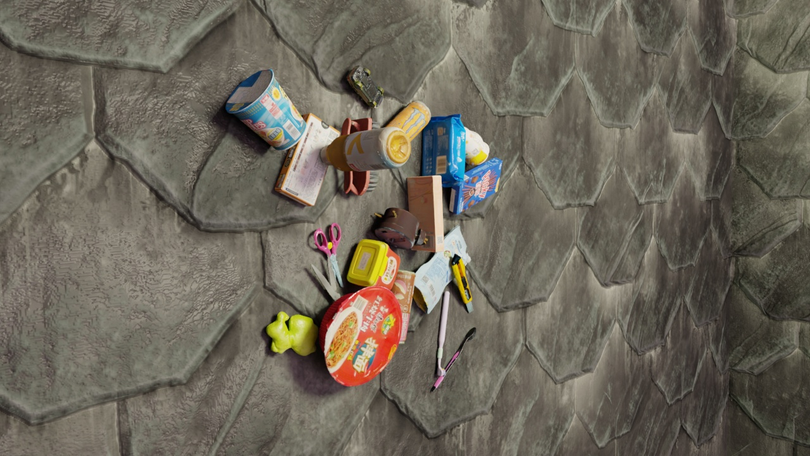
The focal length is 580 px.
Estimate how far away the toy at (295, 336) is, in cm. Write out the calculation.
Endpoints: (265, 331), (318, 332)
Real size ~ 9.5 cm
Apparent size = sqrt((318 - 265)**2 + (332 - 331)**2) = 53 px
Distance from the camera = focal length * real size / apparent size = 580 * 9.5 / 53 = 104.0 cm
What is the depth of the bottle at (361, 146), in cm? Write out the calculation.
Endpoints: (322, 154), (411, 145)
Real size ~ 15.2 cm
Apparent size = sqrt((411 - 322)**2 + (154 - 145)**2) = 89 px
Distance from the camera = focal length * real size / apparent size = 580 * 15.2 / 89 = 99.1 cm
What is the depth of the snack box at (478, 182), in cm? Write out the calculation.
Endpoints: (449, 210), (502, 160)
Real size ~ 16.7 cm
Apparent size = sqrt((502 - 449)**2 + (210 - 160)**2) = 73 px
Distance from the camera = focal length * real size / apparent size = 580 * 16.7 / 73 = 132.7 cm
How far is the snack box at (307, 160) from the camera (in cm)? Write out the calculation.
Endpoints: (321, 119), (292, 199)
Real size ~ 15.4 cm
Apparent size = sqrt((321 - 292)**2 + (199 - 119)**2) = 85 px
Distance from the camera = focal length * real size / apparent size = 580 * 15.4 / 85 = 105.1 cm
